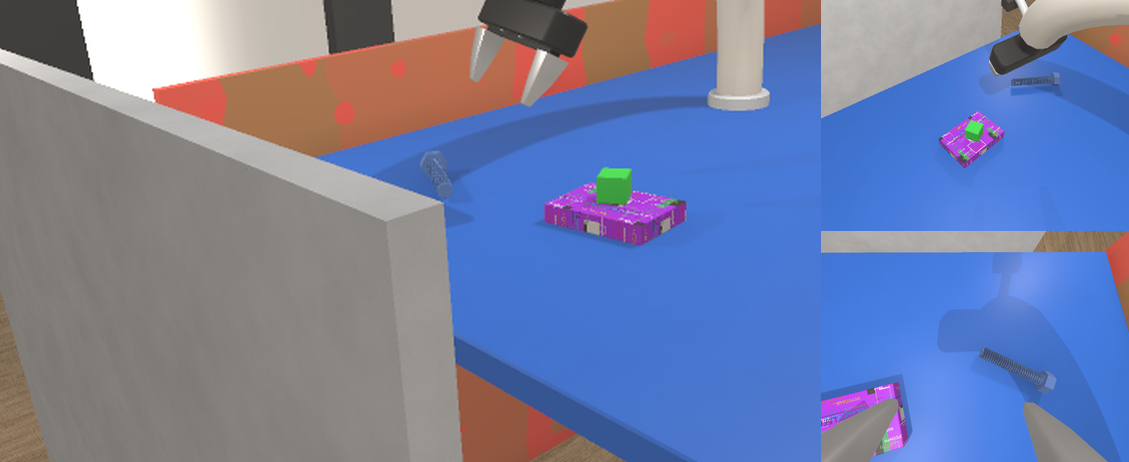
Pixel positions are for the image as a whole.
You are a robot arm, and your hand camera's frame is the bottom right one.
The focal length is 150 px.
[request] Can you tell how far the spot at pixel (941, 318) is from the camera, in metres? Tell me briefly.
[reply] Seen from the camera, the spot at pixel (941, 318) lies at a depth of 0.254 metres.
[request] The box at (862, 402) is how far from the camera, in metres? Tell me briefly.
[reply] The box at (862, 402) is at a depth of 0.198 metres.
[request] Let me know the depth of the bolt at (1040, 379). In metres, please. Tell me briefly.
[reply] The z-distance from the camera to the bolt at (1040, 379) is 0.233 metres.
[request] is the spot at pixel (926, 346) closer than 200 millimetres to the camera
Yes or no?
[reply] No
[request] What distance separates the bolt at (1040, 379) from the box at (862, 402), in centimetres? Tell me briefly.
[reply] Taking depth into account, the bolt at (1040, 379) and the box at (862, 402) are 25.8 centimetres apart.
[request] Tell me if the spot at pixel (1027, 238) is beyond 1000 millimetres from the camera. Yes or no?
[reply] No
